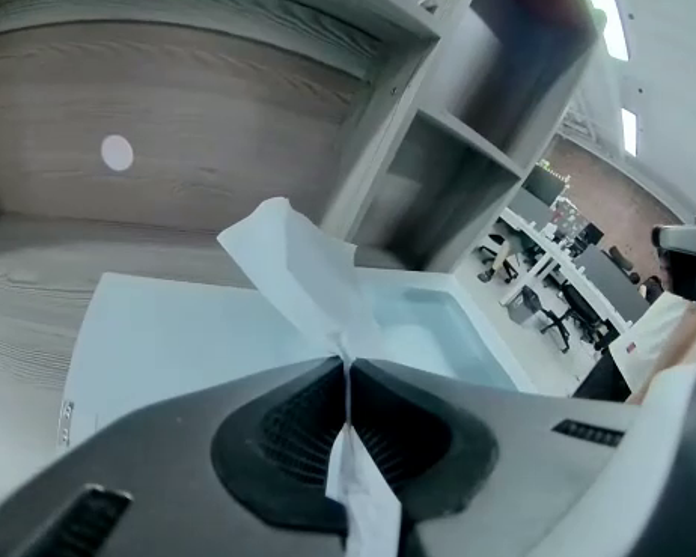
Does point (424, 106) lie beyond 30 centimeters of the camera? no
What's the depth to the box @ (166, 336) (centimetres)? roughly 19.9 centimeters
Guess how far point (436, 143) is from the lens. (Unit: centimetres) roughly 34.5 centimeters
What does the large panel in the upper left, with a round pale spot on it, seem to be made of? It seems to be made of wood or a wood-grain board.
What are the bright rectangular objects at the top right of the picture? They are ceiling lights.
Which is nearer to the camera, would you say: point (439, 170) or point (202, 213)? point (202, 213)
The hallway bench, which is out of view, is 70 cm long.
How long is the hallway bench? 70 cm
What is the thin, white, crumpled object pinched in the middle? It looks like a piece of tissue or paper.
